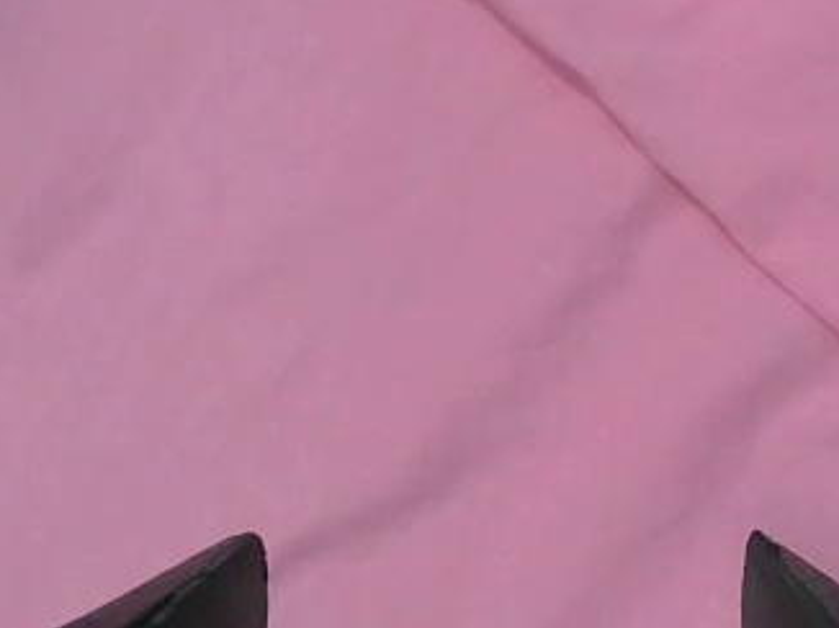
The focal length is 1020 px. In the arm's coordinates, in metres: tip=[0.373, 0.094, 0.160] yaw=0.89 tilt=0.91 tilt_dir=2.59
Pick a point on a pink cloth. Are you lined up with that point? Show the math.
Pink cloth: pixel (495, 217)
Spot straight below the gripper: (606, 511)
Gap right in the picture ≈ -0.033 m
Gap up in the picture ≈ 0.087 m
Picture right, in the arm's axes = (cos(yaw), sin(yaw)) = (cos(0.89), sin(0.89)) = (0.629, 0.777)
Picture up, in the arm's axes = (-sin(yaw), cos(yaw)) = (-0.777, 0.629)
Move = gap right * picture right + gap up * picture up = -0.033 * (0.629, 0.777) + 0.087 * (-0.777, 0.629) = (-0.088, 0.029) m
Target = tip + move = (0.373, 0.094) + (-0.088, 0.029) = (0.285, 0.123) m
Distance to move = sqrt((-0.088)^2 + 0.029^2) = 0.093 m
Lined up (within 0.02 m)? 0.093 >= 0.02, so no
